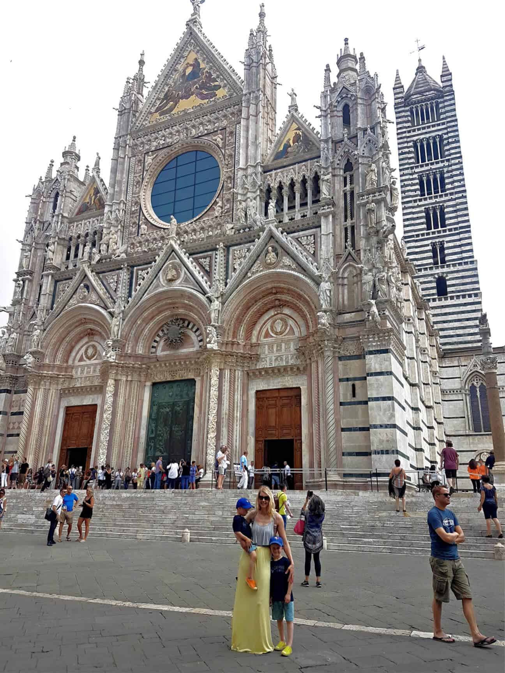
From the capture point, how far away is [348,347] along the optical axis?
1998 centimetres

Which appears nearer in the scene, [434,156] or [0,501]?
[0,501]

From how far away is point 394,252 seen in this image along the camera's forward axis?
2402cm

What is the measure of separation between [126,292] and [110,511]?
41.0ft

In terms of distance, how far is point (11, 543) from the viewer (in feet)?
41.3

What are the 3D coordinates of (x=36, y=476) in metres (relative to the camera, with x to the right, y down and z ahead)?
(-9.31, 6.05, 22.30)

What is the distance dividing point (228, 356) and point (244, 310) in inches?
88.7

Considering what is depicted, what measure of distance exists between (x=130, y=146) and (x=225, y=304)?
1327 centimetres

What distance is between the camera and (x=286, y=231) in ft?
76.6

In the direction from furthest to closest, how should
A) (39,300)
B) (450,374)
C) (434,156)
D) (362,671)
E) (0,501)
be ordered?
1. (434,156)
2. (450,374)
3. (39,300)
4. (0,501)
5. (362,671)

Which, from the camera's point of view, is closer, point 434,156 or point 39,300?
point 39,300

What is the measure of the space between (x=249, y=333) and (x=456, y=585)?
59.2 ft

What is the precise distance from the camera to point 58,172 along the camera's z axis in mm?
31016

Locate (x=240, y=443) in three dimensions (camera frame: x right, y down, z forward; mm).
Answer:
(-499, 4363, 21031)

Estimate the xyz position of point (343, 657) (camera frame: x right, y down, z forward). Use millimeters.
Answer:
(796, 2799, 4508)

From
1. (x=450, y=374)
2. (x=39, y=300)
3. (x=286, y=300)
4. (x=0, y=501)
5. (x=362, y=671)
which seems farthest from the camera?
(x=450, y=374)

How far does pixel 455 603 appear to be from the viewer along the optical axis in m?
6.54

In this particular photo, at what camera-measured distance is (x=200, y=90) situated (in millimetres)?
29406

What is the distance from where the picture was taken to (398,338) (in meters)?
20.4

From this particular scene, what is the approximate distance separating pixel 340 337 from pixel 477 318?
71.9 feet

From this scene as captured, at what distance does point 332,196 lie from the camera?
2286 cm

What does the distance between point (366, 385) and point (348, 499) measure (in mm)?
5637
